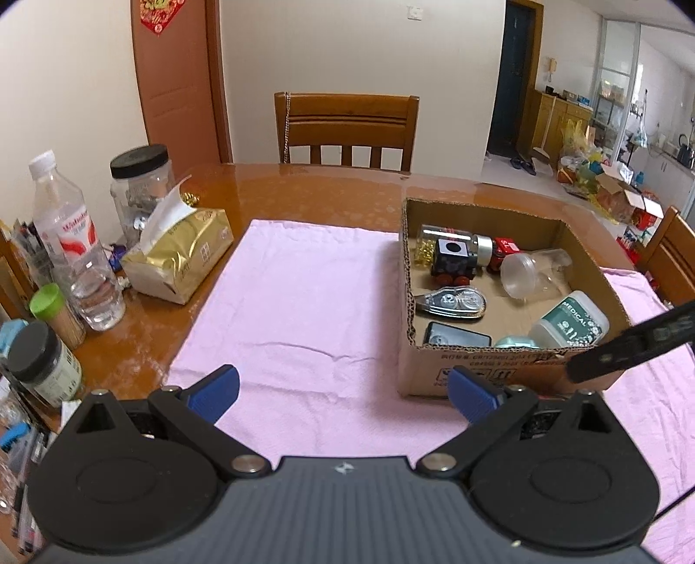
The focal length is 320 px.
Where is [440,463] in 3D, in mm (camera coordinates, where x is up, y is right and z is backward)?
(-36, 20, -59)

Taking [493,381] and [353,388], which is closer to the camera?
[493,381]

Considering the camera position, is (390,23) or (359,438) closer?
(359,438)

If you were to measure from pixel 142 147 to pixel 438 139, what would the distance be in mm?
1932

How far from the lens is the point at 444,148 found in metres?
1.93

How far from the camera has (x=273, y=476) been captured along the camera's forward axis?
56 mm

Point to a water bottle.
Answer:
(73, 247)

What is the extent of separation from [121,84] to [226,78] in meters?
1.01

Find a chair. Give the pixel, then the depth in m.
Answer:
[347,126], 0.785 m

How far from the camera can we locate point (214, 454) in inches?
2.42

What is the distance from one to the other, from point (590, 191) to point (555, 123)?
90.3 centimetres

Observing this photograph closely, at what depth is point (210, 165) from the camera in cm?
67.7

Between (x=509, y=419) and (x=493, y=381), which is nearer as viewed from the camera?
(x=509, y=419)

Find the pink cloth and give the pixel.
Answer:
(303,313)

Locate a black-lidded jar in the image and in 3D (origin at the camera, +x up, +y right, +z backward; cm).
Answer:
(139, 191), at (13.7, -27.8, -36.2)

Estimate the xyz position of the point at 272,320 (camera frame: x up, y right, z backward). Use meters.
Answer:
(-0.030, -0.076, -0.338)

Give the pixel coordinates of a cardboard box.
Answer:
(442, 369)

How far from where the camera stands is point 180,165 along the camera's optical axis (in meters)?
1.57

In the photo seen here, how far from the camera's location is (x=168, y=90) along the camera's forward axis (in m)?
1.27

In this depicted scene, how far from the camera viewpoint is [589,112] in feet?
8.15

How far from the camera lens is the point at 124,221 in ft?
1.26

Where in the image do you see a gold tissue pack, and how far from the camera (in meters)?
(182, 256), 0.338 meters

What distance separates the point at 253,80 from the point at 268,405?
215.0 centimetres
